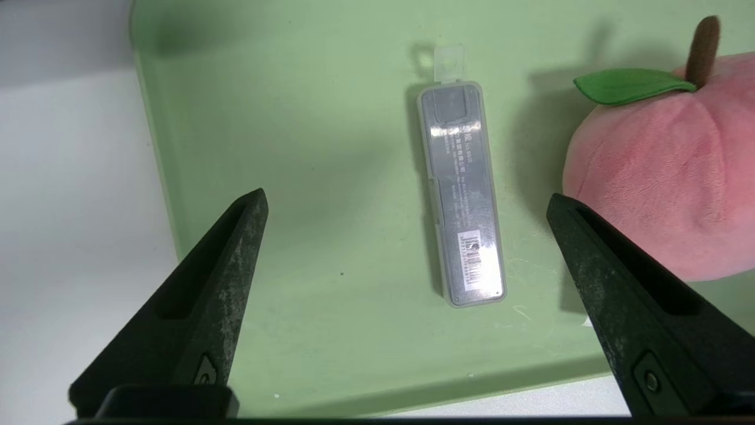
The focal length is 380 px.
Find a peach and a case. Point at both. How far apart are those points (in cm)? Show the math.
Peach: pixel (660, 177), depth ≈ 15.7 cm
Case: pixel (462, 195), depth ≈ 21.2 cm
Difference in the image plane ≈ 7.1 cm
Depth difference = 21.2 - 15.7 = 5.5 cm
Straight-line distance = sqrt(difference in the image plane^2 + depth difference^2) = sqrt(7.1^2 + 5.5^2) = 9.0 cm
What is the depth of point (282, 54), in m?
0.216
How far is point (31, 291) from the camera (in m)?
0.224
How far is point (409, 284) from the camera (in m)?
0.230
